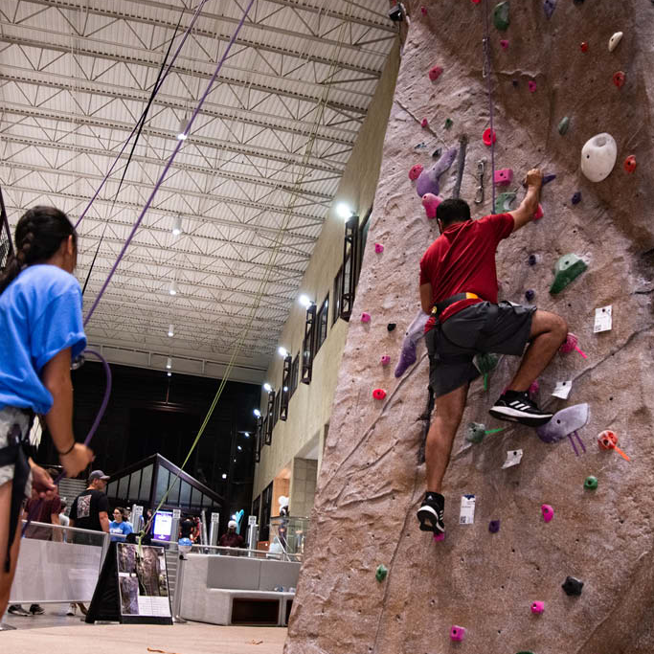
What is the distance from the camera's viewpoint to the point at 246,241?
18.1 meters

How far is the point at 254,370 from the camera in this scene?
27443 millimetres

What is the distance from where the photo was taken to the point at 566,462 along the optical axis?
283 cm

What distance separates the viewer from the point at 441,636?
2.91 meters

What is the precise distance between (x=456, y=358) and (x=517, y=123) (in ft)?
4.07

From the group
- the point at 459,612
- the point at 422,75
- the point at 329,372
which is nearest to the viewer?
the point at 459,612

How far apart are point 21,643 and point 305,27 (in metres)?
9.71

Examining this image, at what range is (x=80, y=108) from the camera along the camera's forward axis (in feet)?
44.1

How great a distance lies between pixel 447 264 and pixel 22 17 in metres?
10.7

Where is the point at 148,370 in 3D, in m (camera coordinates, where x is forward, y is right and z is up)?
(26.37, -6.07, -1.47)

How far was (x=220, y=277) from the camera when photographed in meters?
20.2

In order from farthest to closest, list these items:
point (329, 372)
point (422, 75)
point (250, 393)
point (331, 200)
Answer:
point (250, 393) > point (331, 200) > point (329, 372) > point (422, 75)

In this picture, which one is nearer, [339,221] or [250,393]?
[339,221]

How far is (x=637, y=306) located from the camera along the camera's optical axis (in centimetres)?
287

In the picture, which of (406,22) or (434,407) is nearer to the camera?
(434,407)

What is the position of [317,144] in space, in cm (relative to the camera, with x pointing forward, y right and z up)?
(1439, -18, 340)

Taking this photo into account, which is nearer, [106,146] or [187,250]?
[106,146]

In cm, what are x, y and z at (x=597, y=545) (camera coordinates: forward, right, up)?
(263, 91, -74)

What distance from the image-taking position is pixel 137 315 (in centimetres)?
2321

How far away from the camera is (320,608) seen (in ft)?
10.8

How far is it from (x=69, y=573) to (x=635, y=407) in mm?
5305

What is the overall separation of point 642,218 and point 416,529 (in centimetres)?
152

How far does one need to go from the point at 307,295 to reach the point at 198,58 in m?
7.15
